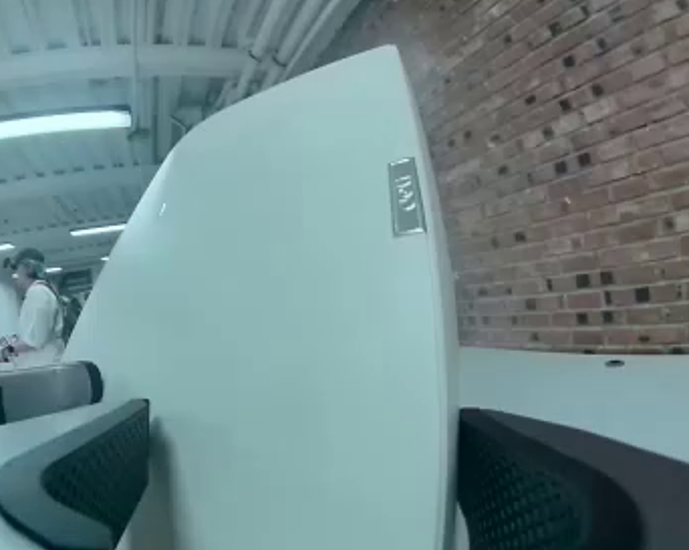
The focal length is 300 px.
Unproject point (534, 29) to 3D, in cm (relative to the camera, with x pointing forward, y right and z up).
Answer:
(75.3, 64.2, 77.7)

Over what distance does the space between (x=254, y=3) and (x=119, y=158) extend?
2.38m

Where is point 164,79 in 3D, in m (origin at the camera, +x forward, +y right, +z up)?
(1.910, -1.400, 1.577)

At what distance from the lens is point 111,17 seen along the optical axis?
3.842ft

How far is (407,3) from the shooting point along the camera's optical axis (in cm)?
109.7

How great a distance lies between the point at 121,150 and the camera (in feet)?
8.56

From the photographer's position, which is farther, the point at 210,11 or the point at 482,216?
the point at 210,11

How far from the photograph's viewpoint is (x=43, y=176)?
2.38 m

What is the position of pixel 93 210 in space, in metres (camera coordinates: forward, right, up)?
(3.574, -3.700, 0.960)

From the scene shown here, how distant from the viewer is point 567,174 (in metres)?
0.82

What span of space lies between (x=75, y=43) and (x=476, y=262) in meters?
2.63

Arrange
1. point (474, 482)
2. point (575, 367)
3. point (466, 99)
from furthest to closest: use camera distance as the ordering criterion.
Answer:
point (466, 99) > point (575, 367) > point (474, 482)

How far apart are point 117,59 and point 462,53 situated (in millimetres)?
2008

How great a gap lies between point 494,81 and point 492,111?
0.358ft

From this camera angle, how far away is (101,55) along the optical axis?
4.291 ft

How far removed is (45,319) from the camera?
1198 millimetres

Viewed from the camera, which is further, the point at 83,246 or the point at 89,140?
the point at 83,246

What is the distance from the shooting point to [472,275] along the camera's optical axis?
1191 mm

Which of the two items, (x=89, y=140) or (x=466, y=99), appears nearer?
(x=466, y=99)

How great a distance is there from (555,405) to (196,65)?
2.53 metres

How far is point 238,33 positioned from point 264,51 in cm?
48.2

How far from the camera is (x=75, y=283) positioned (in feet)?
13.95

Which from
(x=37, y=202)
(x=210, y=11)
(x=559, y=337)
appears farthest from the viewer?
(x=37, y=202)
